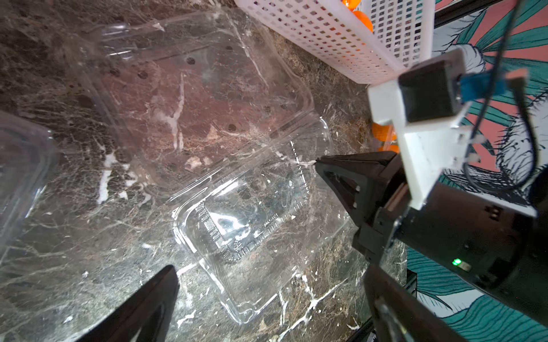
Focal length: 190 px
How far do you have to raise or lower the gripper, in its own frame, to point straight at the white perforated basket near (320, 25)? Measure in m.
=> The gripper should go 0.122 m up.
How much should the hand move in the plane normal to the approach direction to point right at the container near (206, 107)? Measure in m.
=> It's 0.066 m left and 0.048 m up in the gripper's frame.
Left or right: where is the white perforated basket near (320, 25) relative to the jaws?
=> Right, that's it.
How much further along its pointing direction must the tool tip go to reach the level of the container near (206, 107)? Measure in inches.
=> It's 5.7 in.
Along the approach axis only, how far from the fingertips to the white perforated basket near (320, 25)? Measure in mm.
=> 190 mm in the pointing direction.
